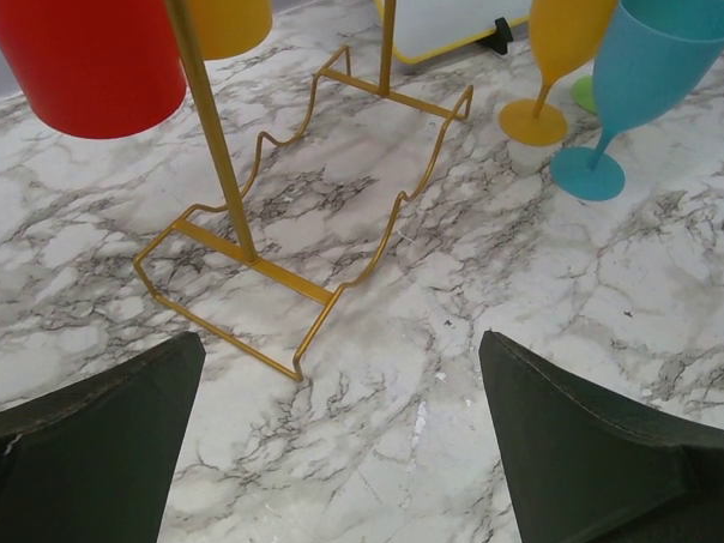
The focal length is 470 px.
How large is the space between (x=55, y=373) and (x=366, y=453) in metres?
0.25

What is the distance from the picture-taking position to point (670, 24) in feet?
1.24

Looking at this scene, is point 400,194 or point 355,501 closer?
point 355,501

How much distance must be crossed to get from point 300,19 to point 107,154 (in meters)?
0.32

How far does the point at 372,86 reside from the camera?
1.574ft

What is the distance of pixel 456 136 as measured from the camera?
0.51 meters

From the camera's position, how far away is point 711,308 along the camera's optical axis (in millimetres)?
395

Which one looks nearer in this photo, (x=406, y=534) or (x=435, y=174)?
(x=406, y=534)

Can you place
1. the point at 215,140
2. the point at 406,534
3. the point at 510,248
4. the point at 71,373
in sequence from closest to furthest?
the point at 215,140 → the point at 406,534 → the point at 71,373 → the point at 510,248

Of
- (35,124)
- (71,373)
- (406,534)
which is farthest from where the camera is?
(35,124)

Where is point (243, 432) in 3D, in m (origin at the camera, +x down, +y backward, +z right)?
(0.117, -0.337, -0.086)

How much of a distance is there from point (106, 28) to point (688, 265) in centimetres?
47.0

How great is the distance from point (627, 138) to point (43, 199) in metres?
0.61

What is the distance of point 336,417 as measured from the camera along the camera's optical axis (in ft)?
1.13

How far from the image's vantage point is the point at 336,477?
32.1 cm

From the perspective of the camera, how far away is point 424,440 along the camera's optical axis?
0.34m

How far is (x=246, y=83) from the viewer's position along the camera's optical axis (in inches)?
22.03

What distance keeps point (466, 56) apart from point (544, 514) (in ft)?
1.95

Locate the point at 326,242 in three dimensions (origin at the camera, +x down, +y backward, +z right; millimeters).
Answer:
(-26, -431, -32)

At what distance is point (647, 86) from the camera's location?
0.36 metres

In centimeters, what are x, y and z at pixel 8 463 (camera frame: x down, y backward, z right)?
(2.8, -6.7, -5.1)

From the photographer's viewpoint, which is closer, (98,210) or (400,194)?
(400,194)

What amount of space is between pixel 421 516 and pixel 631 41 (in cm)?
36.7
